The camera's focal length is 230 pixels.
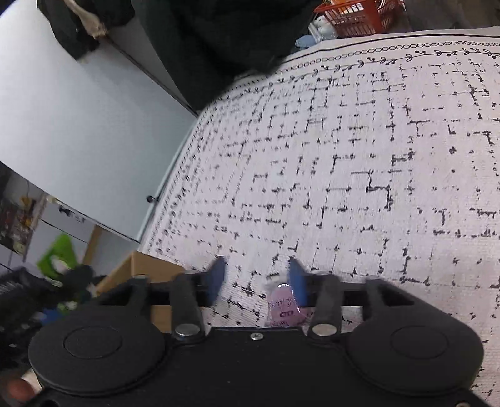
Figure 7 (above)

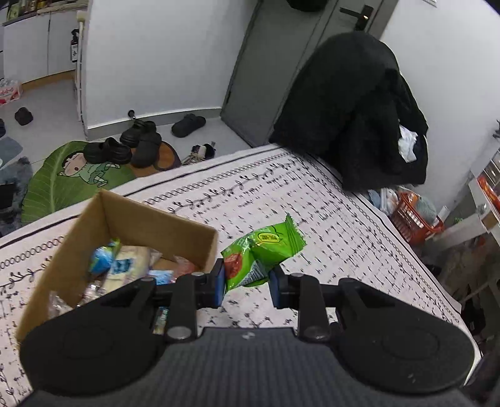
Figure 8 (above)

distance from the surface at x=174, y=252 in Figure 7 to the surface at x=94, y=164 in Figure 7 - 1056 mm
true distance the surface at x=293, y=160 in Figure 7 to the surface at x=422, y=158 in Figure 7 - 147 mm
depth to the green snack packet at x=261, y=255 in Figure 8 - 131 mm
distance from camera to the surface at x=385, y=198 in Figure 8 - 537 mm
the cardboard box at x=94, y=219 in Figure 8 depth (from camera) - 224 mm
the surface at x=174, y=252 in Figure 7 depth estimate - 345 mm
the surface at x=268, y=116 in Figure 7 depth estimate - 331 mm
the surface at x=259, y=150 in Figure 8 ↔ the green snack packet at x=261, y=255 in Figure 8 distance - 425 mm
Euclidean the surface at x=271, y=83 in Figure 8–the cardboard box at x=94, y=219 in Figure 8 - 1199 mm
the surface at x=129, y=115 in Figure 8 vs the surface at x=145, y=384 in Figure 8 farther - the surface at x=129, y=115 in Figure 8
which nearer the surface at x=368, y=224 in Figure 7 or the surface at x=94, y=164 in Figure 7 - the surface at x=368, y=224 in Figure 7
